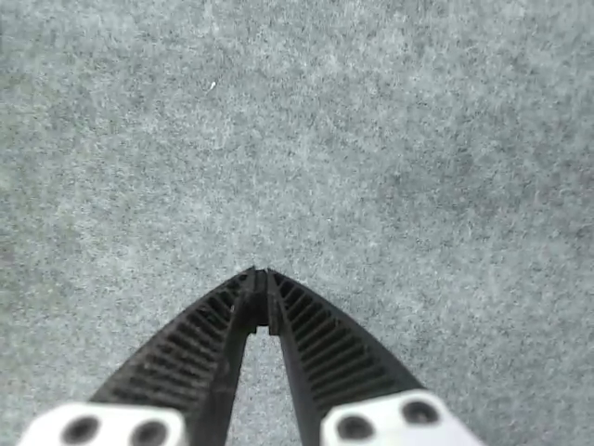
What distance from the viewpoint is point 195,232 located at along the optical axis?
0.202 metres

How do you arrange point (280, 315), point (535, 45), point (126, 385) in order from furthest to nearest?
1. point (535, 45)
2. point (280, 315)
3. point (126, 385)

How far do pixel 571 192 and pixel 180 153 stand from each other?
0.174 meters

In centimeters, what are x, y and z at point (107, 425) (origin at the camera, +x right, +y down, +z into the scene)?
(-3.2, 3.6, 7.3)

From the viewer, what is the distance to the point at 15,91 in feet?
0.634

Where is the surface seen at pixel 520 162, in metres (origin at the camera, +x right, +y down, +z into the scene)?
(0.099, -0.024, 0.182)

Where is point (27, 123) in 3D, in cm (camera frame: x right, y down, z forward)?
(-12.3, -4.4, 19.6)

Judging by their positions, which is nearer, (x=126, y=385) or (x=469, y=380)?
(x=126, y=385)

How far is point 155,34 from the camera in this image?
0.183 meters

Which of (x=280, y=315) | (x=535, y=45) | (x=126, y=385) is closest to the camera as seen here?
(x=126, y=385)

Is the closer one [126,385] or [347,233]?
[126,385]

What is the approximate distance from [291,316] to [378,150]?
0.100 m

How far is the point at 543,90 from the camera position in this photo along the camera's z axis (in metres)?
0.175

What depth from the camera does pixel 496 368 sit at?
206 mm

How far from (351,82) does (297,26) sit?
0.032 meters

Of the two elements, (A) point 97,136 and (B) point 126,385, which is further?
(A) point 97,136

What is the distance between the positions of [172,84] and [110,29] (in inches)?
1.35

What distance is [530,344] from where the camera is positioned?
20.1 cm

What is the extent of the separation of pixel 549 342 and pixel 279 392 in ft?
0.438

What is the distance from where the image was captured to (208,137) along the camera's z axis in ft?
0.627

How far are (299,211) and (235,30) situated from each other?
0.272 feet

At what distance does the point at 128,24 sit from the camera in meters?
0.183

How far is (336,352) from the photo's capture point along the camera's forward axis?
97 millimetres
